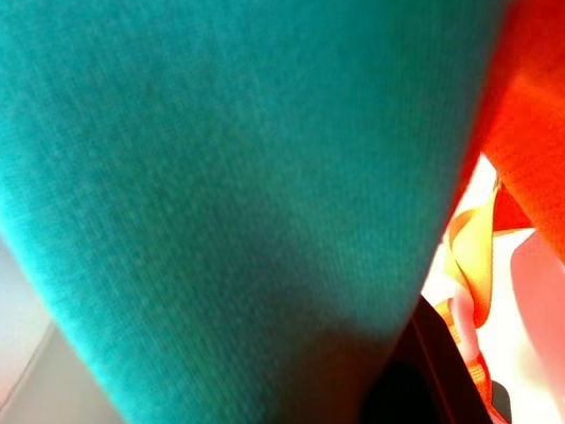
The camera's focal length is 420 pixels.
### Find the distance between point (x=330, y=286) and point (x=439, y=401). Give it in inches. No need to be exact. Return JSON.
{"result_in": 1}

### Find the distance between point (x=207, y=410) and the camera. Give it in inches. No need to be exact. Return JSON.
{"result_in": 2}

### Taking 6 in as the threshold, is point (x=411, y=334) beyond it from the camera? Return JSON.
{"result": false}

### does point (x=411, y=352) sit further than 2 in away from the lens
Return JSON.
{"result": true}

### Tell me the distance from the viewpoint to point (x=439, y=401). Give it in inches. No need to be exact. Return JSON.
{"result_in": 2}

### Is the camera more than 1 in away from point (x=330, y=286)? Return JSON.
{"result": true}

